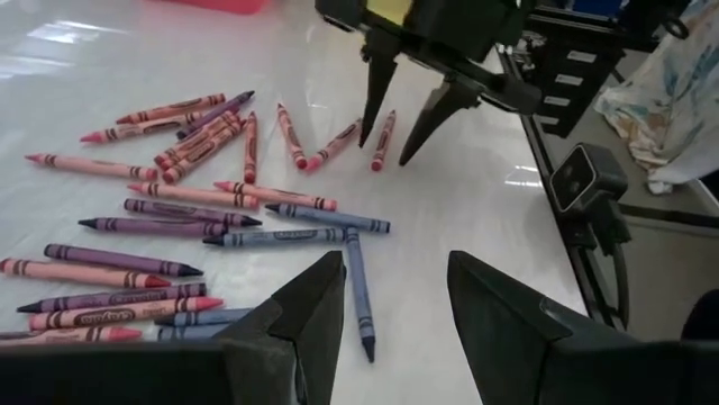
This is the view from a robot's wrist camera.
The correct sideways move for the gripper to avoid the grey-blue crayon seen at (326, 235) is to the right.
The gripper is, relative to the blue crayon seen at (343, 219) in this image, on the right.
